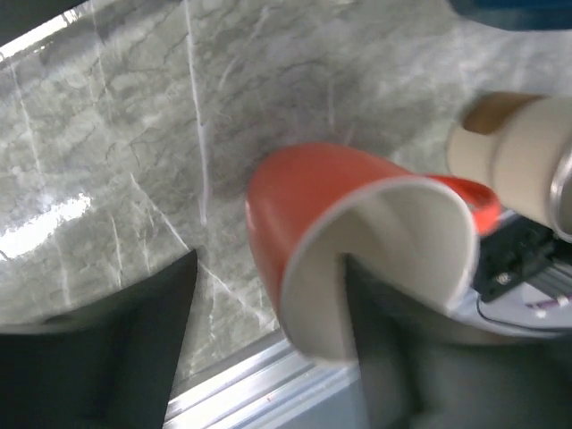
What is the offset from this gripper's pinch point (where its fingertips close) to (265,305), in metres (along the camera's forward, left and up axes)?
(0.099, 0.007, -0.045)

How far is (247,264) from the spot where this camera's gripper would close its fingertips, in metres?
0.08

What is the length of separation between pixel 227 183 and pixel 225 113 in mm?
39

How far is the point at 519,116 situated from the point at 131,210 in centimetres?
22.4

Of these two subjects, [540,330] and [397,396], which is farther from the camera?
[540,330]

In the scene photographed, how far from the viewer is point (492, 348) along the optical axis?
0.04 meters

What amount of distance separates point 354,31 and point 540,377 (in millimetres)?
194

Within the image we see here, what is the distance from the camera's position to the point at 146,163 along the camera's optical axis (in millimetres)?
184

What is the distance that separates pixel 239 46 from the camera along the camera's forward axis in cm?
17.5

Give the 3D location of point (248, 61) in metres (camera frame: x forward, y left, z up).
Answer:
(0.180, 0.019, 0.080)

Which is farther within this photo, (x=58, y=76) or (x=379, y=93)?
(x=379, y=93)

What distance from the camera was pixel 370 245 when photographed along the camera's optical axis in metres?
0.18

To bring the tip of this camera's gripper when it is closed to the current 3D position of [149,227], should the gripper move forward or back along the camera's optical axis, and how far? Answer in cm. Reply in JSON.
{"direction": "forward", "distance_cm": 5.0}

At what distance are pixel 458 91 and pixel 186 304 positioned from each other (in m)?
0.21

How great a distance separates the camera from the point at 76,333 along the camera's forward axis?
0.06m

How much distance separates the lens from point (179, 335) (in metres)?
0.12

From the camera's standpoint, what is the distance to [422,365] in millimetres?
62

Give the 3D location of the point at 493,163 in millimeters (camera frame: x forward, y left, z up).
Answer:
(206, -124, 32)

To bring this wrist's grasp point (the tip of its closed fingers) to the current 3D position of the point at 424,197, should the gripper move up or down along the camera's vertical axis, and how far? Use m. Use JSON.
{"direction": "up", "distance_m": 0.025}

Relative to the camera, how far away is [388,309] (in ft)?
0.28

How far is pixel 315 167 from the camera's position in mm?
141

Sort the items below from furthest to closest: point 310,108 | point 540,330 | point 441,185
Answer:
point 540,330 > point 310,108 > point 441,185

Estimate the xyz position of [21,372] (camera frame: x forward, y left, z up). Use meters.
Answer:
(0.053, 0.040, -0.024)

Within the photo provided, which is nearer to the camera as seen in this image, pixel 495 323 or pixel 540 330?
pixel 495 323

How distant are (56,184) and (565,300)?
46.5 centimetres

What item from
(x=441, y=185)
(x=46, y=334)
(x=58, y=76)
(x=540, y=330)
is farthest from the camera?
(x=540, y=330)
